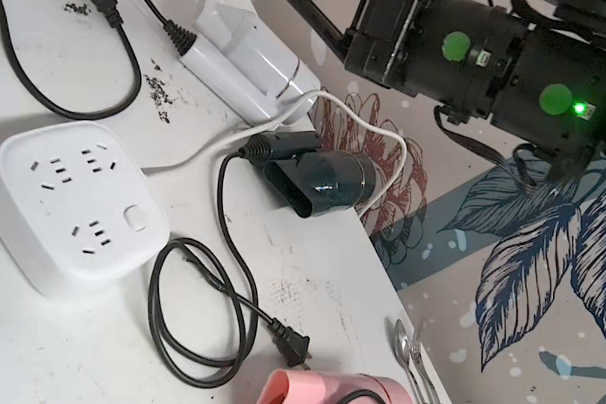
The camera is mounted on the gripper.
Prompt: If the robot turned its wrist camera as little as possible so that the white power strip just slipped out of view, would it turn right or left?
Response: right

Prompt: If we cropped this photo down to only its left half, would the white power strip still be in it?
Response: yes

